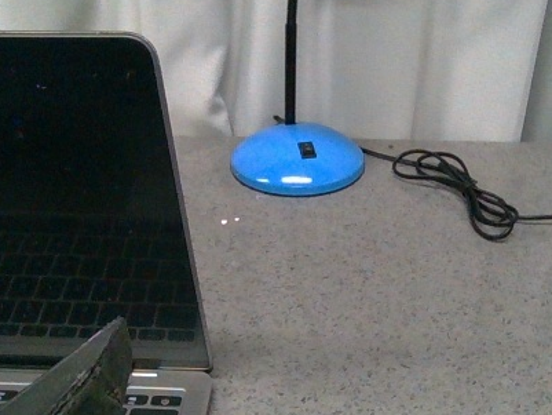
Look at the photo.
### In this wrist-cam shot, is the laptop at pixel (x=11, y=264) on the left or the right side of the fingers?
Looks like left.

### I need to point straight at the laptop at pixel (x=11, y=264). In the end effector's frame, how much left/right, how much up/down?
It's 6.2 inches left and 3.8 inches down.

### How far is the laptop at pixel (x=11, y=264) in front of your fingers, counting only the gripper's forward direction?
6.1 inches or so.

